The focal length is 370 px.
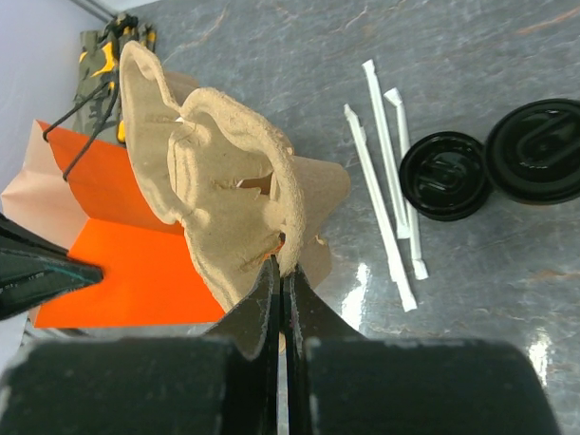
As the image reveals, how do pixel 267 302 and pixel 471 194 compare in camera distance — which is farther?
pixel 471 194

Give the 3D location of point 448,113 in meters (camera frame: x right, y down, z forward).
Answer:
(0.187, -0.122, 0.435)

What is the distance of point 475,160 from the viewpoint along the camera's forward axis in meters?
0.37

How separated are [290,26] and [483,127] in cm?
33.8

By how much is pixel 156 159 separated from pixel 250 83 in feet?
1.26

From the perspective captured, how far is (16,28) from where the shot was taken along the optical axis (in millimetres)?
752

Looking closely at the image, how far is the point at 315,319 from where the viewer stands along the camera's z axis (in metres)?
0.09

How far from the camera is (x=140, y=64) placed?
8.37 inches

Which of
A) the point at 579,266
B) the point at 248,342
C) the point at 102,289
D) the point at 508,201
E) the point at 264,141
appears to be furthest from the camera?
the point at 508,201

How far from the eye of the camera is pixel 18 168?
79.1 cm

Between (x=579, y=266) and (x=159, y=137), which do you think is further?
(x=579, y=266)

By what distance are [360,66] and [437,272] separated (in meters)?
0.29

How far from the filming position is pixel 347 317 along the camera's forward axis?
0.46m

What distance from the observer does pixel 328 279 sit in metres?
0.48

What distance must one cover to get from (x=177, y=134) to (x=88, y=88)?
0.76 m

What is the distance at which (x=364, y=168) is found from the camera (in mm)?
472

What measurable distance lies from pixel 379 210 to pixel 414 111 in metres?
0.13

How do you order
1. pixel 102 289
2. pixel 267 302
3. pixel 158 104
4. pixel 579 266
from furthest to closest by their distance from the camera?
pixel 579 266 → pixel 102 289 → pixel 158 104 → pixel 267 302

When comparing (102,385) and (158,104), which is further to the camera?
(158,104)

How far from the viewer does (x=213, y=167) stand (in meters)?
0.18

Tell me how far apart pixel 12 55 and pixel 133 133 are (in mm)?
726

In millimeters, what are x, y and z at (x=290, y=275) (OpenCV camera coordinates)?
(0, 19, 124)

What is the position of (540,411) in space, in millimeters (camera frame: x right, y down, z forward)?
(21, 16, 30)
